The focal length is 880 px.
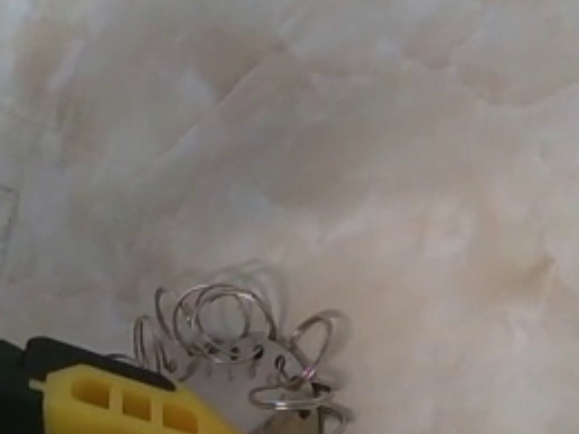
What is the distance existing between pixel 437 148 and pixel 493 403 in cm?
7.4

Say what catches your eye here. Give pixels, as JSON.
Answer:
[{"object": "keyring", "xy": [268, 395]}]

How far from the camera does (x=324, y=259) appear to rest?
0.841 feet

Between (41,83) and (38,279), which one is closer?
(38,279)

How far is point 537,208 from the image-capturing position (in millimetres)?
213

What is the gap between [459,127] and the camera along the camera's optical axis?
0.238 meters

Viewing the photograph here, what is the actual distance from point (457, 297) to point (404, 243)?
0.081 ft

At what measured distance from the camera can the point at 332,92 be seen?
276 mm

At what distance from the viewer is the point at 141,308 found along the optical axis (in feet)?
1.004

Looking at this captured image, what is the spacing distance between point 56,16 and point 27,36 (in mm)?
21

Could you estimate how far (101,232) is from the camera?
0.336 meters

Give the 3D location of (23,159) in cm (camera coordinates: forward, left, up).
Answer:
(38.9, 11.0, 2.3)

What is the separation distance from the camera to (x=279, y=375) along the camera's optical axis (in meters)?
0.253

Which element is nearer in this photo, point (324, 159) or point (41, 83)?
point (324, 159)

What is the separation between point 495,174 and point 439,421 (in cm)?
6.5

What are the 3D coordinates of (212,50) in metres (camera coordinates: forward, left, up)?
(0.324, 0.026, 0.058)

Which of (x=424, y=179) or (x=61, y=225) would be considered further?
(x=61, y=225)

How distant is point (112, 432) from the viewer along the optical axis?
21.7cm
